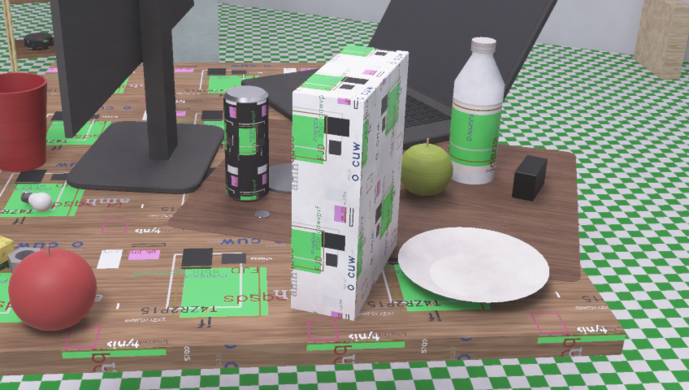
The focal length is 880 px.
distance camera the monitor near (100, 68)
Roughly is fine. Reply in plain English.
=> The depth of the monitor near (100, 68) is 94 centimeters.
Does the bulb near (37, 201) or the spot at pixel (383, 166) sit farther from the camera? Reply in plain English.
=> Of the bulb near (37, 201) and the spot at pixel (383, 166), the one sitting further away is the bulb near (37, 201).
From the camera's point of view, which is nearer: the spot at pixel (347, 262) or the plate near (474, 265)? Reply in plain English.
=> Of the spot at pixel (347, 262) and the plate near (474, 265), the lower depth value goes to the spot at pixel (347, 262).
The spot at pixel (301, 253) vs the can near (246, 143), which is nearer the lens? Reply in plain English.
=> Depth-wise, of the spot at pixel (301, 253) and the can near (246, 143), the nearer is the spot at pixel (301, 253).
